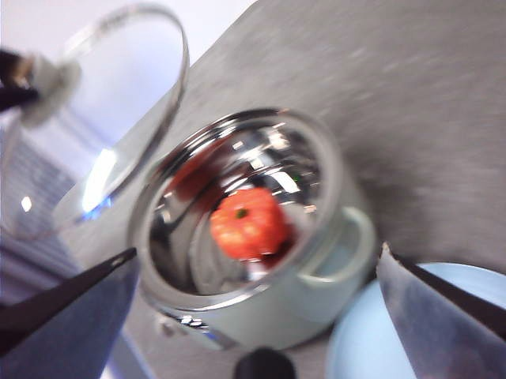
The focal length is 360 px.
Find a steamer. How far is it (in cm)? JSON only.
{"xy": [316, 309], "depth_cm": 31.6}
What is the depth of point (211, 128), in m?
0.425
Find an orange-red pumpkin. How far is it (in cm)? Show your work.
Position in the image: (247, 223)
Edges: (217, 244), (280, 208)
Apparent span = √((280 - 217)² + (244 - 208)²) = 73 px
True span ≈ 7.5 cm
Depth = focal length × true span / apparent span = 360 × 7.5 / 73 = 37.0 cm
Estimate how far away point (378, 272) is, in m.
0.130
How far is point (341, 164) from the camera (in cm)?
31.6
